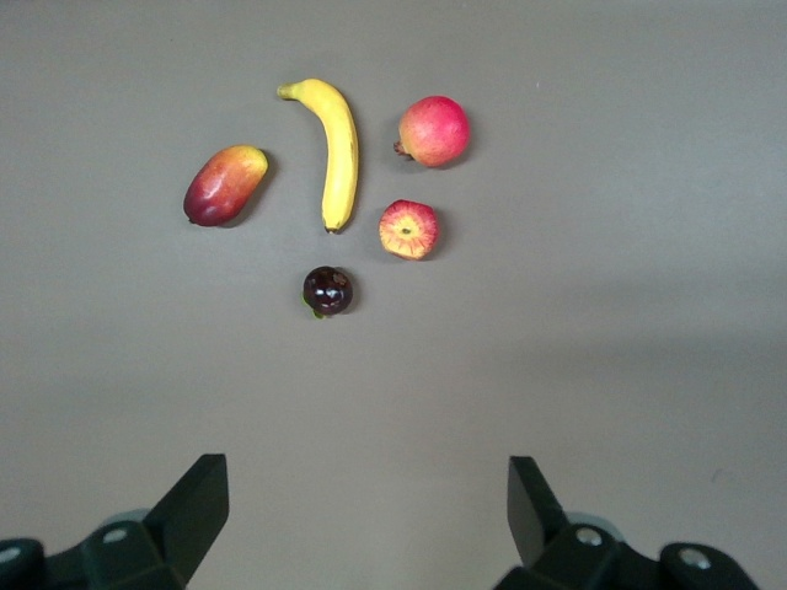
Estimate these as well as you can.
In a top-to-bottom list of what's in the photo, would the evenly red apple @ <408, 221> be placed ahead of the yellow banana?
No
Reading the image from its top edge downward, does the small dark fruit @ <326, 285> come before the yellow banana?
No
